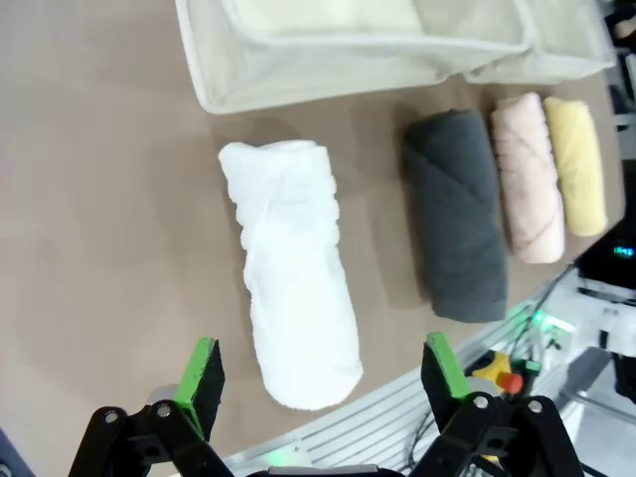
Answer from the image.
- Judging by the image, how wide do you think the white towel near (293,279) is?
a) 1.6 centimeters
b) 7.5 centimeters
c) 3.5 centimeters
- b
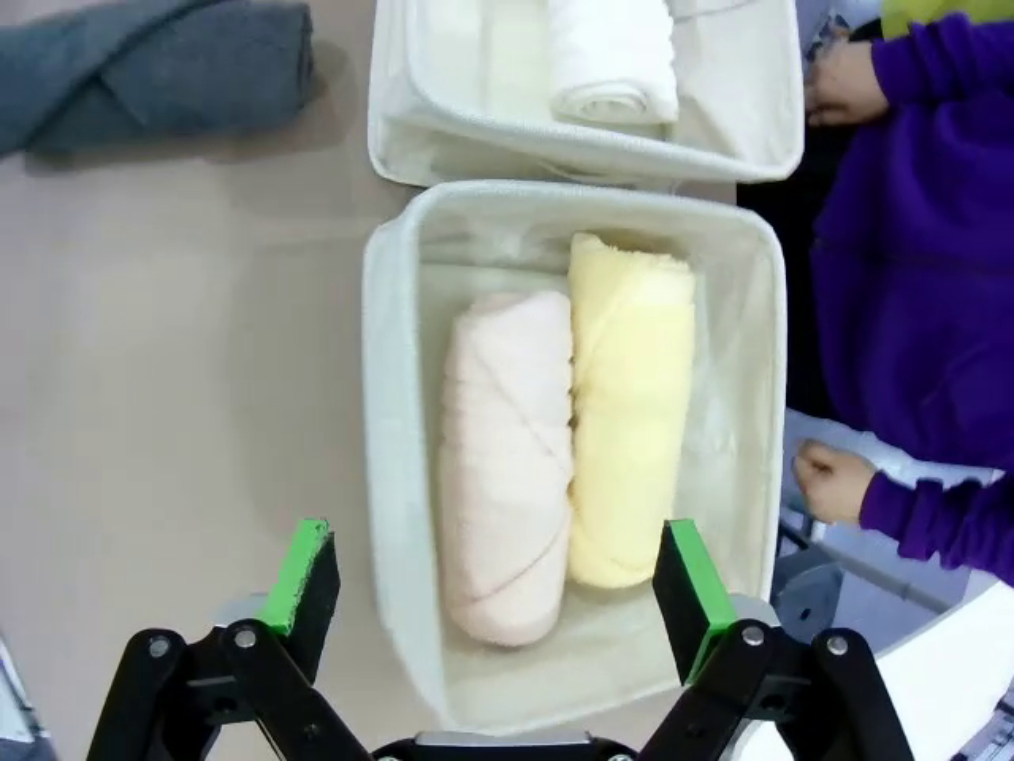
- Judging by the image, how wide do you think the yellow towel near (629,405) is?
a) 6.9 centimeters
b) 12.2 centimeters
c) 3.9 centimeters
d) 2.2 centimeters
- a
